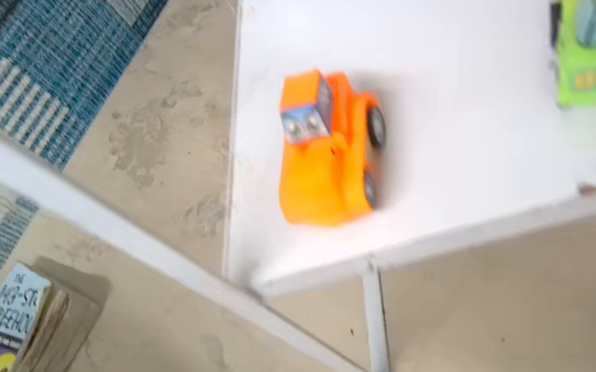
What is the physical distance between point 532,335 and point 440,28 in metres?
0.176

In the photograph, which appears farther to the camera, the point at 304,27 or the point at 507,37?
the point at 304,27

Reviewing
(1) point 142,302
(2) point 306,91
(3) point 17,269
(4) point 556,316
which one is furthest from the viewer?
(3) point 17,269

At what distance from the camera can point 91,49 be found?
66.6cm

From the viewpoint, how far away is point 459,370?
0.857 feet

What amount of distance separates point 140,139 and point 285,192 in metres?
0.426

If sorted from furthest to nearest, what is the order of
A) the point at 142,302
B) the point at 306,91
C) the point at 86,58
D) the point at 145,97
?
1. the point at 86,58
2. the point at 145,97
3. the point at 142,302
4. the point at 306,91

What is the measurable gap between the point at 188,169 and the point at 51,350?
0.188 meters

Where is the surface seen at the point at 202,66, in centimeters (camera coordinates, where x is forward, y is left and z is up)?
(54.8, 10.2, 12.2)

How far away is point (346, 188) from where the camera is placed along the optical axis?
0.456 feet

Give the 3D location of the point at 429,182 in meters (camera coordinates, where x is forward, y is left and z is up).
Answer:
(0.143, -0.042, 0.001)

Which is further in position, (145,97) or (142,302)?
(145,97)

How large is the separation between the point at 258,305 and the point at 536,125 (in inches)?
4.13

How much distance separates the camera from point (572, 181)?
0.121 m

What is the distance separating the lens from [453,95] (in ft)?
0.508

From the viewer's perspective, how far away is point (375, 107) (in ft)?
0.508

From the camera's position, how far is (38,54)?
0.620m

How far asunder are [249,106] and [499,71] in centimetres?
10.1

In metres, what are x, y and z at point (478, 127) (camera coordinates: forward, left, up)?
(0.144, -0.057, 0.017)

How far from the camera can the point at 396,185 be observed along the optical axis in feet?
0.487

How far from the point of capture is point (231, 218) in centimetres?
17.6

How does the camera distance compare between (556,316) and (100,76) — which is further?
(100,76)

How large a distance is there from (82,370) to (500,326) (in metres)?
0.345
